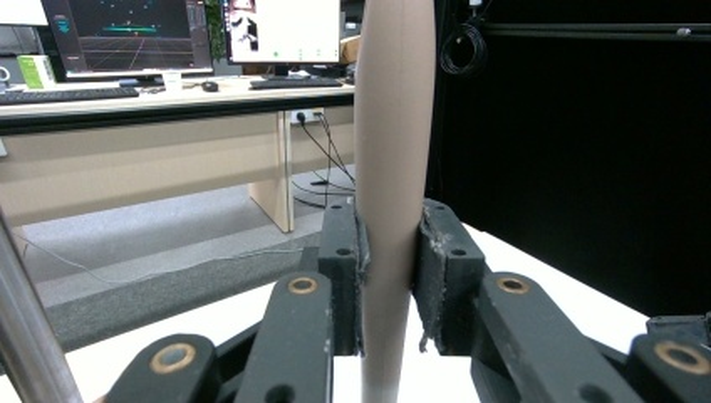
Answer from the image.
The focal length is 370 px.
Q: what's the gap in depth from pixel x=535, y=79 to pixel x=168, y=42
Give it in feet. Tell me briefly.
A: Relative to pixel x=535, y=79, pixel x=168, y=42 is further back by 1.7 feet.
Q: what's the gap in depth from pixel x=371, y=204 to pixel x=473, y=197
Give it in feet. Tell me briefly.
A: Relative to pixel x=371, y=204, pixel x=473, y=197 is further back by 4.5 feet.
Q: what's the gap in depth from pixel x=463, y=198 to pixel x=344, y=56
Give it in feet. Tell me briefly.
A: Relative to pixel x=463, y=198, pixel x=344, y=56 is further back by 1.6 feet.
Q: Find the depth of pixel x=700, y=239. Give it in feet. Tell me briefly.
A: In camera coordinates, pixel x=700, y=239 has a depth of 2.9 feet.
Q: Estimate how far pixel x=168, y=42 lies from pixel x=344, y=56 in the physical scene. Give it in feet. Tell me briefly.
A: Straight-line distance, pixel x=344, y=56 to pixel x=168, y=42: 2.9 feet.
Q: What's the distance between pixel x=700, y=239 and pixel x=535, y=79? Give it in feet. Tell me briefly.
A: The distance from pixel x=700, y=239 to pixel x=535, y=79 is 2.0 feet.
Q: Determine the distance from pixel x=463, y=198 to pixel x=473, y=197. Give it in feet. Tell me briefly.
A: The direct distance between pixel x=463, y=198 and pixel x=473, y=197 works out to 0.2 feet.
